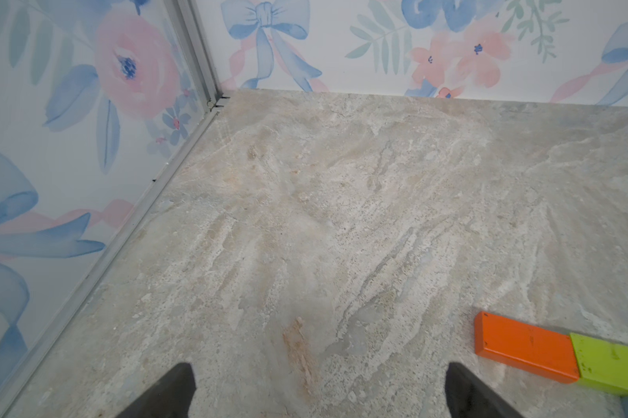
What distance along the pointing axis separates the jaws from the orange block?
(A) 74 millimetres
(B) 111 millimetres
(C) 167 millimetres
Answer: A
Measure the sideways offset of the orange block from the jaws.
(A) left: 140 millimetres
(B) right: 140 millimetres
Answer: B
